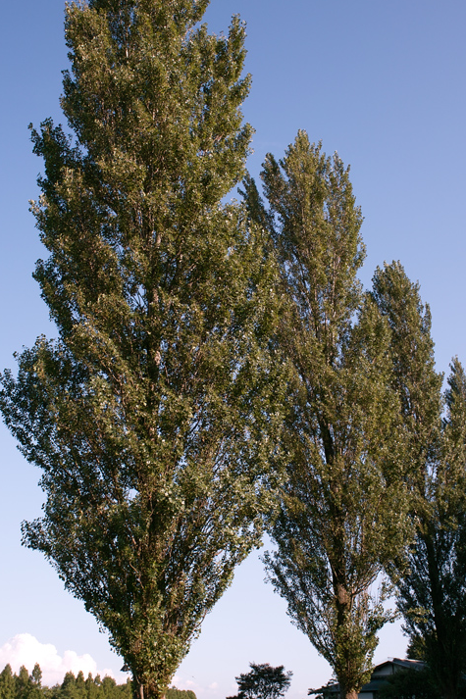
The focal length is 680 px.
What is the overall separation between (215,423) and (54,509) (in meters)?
3.36

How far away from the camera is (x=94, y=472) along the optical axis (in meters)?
12.7

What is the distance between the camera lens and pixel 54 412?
12.5 meters

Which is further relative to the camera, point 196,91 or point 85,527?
point 196,91

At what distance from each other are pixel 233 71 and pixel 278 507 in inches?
406

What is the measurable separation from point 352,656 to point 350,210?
1255 centimetres

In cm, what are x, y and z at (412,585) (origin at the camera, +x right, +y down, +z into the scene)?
(650, 857, 2513)

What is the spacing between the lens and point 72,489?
12.6m

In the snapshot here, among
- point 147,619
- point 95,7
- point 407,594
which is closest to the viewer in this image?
point 147,619

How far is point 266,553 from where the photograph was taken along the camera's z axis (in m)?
19.0

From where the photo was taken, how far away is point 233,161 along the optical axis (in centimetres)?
1516

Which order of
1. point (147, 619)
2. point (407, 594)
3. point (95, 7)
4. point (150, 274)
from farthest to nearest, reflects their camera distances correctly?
point (407, 594) > point (95, 7) > point (150, 274) > point (147, 619)

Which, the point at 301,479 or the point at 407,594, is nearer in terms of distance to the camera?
the point at 301,479

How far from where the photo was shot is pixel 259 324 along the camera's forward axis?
14.2 m

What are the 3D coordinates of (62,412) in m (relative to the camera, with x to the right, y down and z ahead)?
(-3.14, 1.15, 12.51)

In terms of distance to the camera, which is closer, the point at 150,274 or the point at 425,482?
the point at 150,274

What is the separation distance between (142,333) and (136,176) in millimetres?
3311

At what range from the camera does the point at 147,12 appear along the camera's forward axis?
1606 cm

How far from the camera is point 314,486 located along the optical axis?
60.5 feet

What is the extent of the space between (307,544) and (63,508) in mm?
8336

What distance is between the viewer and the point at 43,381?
1267 centimetres

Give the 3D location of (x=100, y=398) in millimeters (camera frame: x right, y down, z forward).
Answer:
(-2345, 865, 12043)

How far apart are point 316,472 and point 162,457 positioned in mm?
7222
